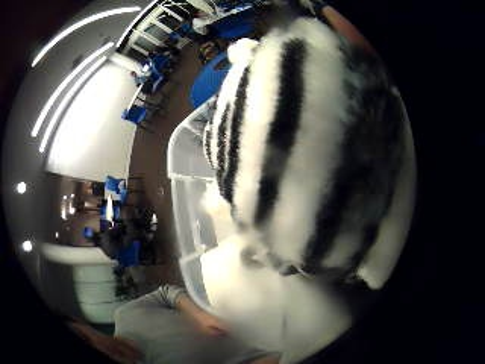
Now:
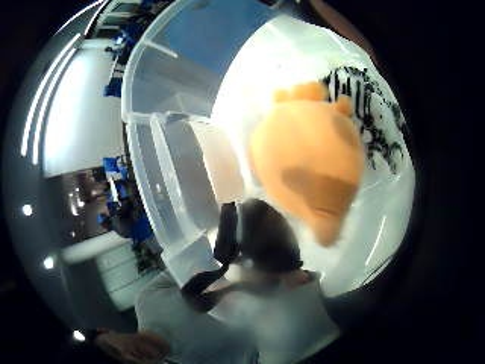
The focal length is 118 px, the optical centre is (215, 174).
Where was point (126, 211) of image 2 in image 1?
[118, 233]
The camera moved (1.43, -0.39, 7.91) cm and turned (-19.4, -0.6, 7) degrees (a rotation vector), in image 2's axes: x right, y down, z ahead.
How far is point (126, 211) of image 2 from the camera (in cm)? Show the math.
Match in image 1: (118, 233)
Lens distortion: too large to triangulate
Estimated depth: about 145.8 cm
